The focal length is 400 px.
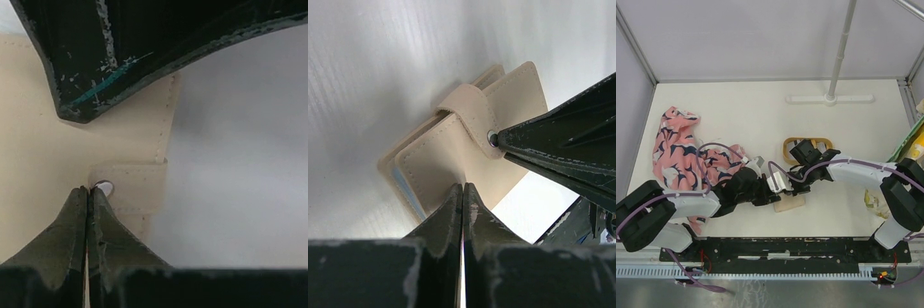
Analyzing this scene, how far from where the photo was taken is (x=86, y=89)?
0.410 ft

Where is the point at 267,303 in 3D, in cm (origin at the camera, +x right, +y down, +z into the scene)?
(0.9, 1.2, 3.4)

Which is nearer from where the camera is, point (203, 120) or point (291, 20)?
point (291, 20)

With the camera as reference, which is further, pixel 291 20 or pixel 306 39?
pixel 306 39

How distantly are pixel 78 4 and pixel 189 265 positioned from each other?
138mm

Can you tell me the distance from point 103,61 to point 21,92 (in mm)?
46

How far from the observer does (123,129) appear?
0.500ft

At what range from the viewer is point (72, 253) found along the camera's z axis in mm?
84

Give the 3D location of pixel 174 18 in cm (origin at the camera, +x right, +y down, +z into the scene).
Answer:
(0.5, -3.3, 9.8)

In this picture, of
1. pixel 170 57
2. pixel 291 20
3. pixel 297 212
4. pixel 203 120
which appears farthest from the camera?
pixel 297 212

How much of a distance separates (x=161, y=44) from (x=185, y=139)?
0.272 ft

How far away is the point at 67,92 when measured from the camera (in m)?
0.128

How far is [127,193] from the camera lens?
0.156 meters

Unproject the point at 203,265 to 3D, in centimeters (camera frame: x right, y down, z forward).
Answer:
(2.3, 5.4, 19.8)

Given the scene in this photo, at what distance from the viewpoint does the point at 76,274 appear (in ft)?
0.238

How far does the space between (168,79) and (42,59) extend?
54 mm

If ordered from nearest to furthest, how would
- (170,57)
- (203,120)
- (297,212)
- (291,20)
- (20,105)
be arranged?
(291,20)
(170,57)
(20,105)
(203,120)
(297,212)

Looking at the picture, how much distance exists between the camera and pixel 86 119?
5.40 inches

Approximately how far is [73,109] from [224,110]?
3.11 inches

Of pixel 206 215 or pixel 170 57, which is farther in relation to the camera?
pixel 206 215

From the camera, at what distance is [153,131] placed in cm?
15.5

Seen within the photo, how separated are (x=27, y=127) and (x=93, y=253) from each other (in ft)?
0.239

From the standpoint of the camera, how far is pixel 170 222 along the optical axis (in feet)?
0.622
